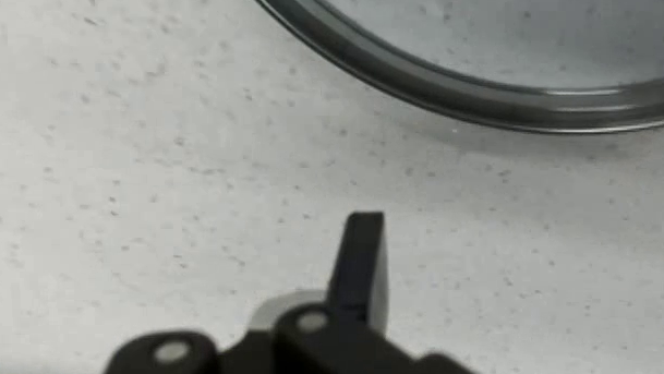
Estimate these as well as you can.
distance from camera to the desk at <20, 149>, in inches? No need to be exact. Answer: 13
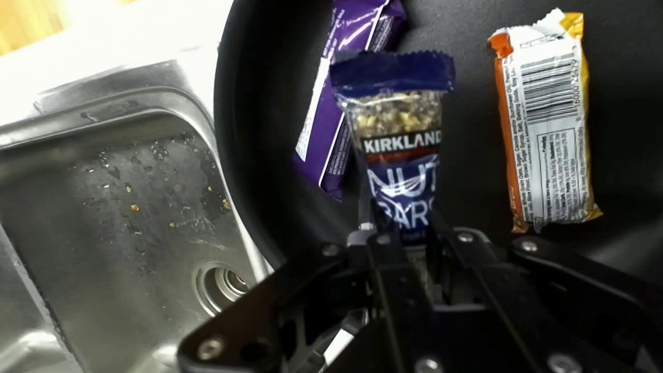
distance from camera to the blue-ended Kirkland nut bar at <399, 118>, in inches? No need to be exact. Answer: 5
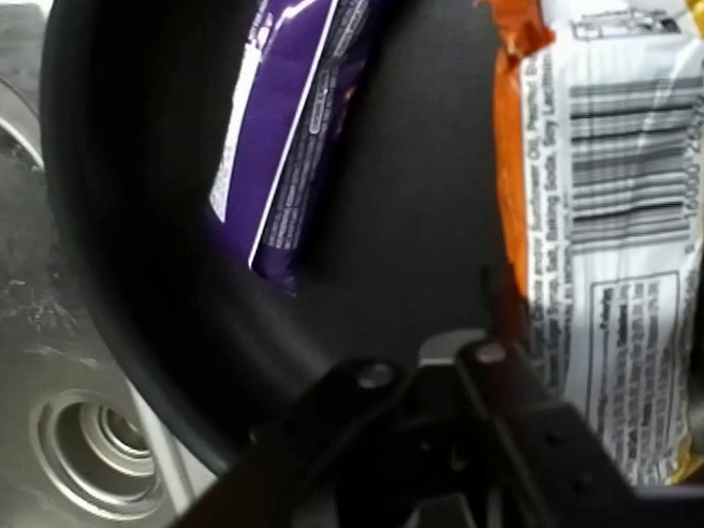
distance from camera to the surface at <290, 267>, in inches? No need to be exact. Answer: 12
